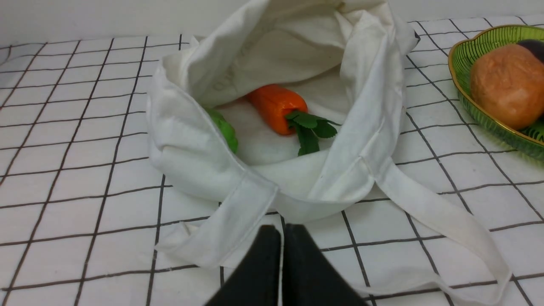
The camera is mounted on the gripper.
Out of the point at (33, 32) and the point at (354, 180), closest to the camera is the point at (354, 180).
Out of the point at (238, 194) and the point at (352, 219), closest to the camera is the point at (238, 194).
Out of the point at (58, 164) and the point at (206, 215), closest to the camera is the point at (206, 215).
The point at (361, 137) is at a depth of 29 centimeters.
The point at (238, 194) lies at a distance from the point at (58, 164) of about 22 centimeters.
